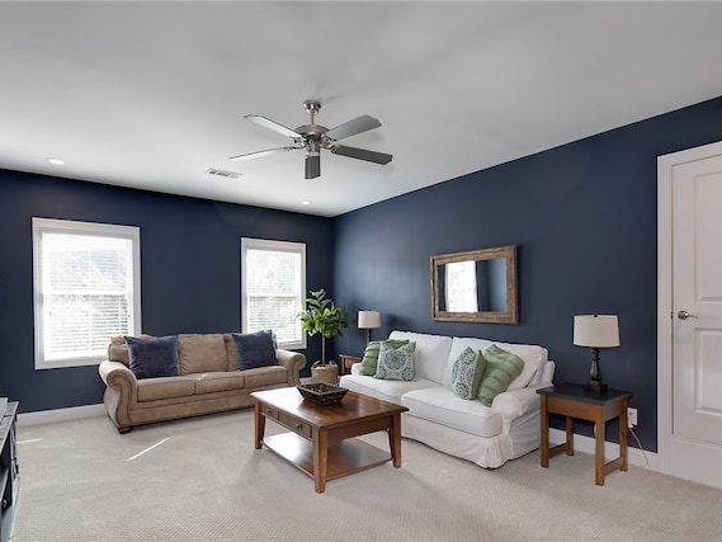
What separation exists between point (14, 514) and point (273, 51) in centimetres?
315

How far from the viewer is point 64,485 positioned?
3.12 meters

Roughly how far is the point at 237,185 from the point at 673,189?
4281mm

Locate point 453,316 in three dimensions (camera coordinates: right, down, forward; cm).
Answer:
(104, 51, 498)

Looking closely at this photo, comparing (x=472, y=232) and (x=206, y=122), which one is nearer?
(x=206, y=122)

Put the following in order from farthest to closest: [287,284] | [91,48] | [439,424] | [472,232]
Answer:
[287,284], [472,232], [439,424], [91,48]

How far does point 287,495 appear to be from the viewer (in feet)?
9.66

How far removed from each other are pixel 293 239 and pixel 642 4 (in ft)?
17.4

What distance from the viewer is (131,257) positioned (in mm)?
5362

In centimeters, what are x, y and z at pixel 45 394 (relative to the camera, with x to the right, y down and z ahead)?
(-339, 132, 474)

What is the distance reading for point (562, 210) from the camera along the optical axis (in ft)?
13.2

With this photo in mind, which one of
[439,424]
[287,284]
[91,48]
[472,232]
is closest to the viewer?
[91,48]

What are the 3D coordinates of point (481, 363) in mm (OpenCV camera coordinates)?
(1028, 791, 3795)

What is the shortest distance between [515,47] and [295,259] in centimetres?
489

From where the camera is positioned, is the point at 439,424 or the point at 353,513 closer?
the point at 353,513

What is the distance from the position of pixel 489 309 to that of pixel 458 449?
1602 mm

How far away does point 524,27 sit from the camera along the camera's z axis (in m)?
2.23

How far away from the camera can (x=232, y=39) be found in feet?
7.52

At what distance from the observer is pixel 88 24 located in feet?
7.05

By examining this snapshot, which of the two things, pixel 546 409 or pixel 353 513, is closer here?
pixel 353 513

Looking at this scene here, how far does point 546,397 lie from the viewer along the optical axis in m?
3.43

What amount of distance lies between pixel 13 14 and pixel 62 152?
90.5 inches

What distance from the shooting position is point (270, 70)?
8.52 feet
